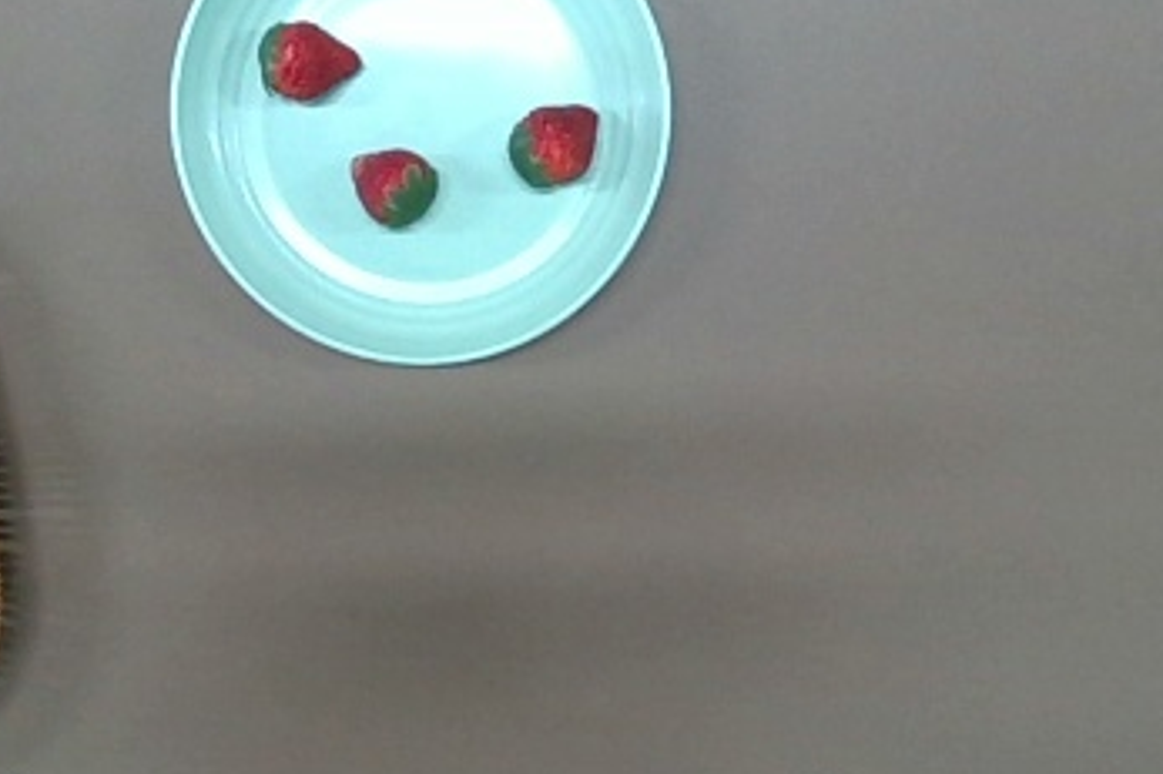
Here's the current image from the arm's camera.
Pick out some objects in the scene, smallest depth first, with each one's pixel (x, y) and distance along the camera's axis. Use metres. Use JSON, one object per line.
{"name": "red strawberry", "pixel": [554, 145], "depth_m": 0.507}
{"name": "red strawberry", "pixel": [296, 61], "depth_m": 0.508}
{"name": "red strawberry", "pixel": [397, 185], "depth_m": 0.514}

